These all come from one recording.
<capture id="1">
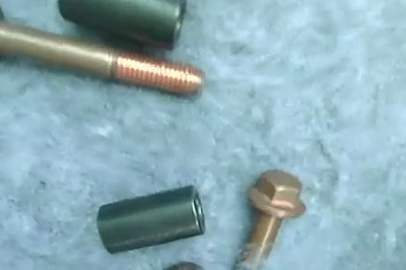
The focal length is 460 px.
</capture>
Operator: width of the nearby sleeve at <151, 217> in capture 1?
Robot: around 1.7 centimetres
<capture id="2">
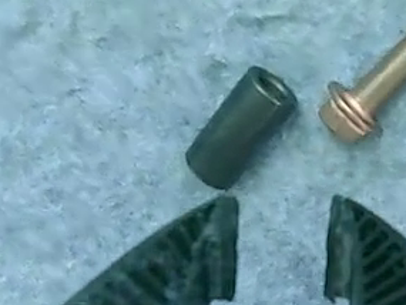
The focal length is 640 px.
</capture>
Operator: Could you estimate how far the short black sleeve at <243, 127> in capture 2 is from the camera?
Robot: around 18.2 centimetres
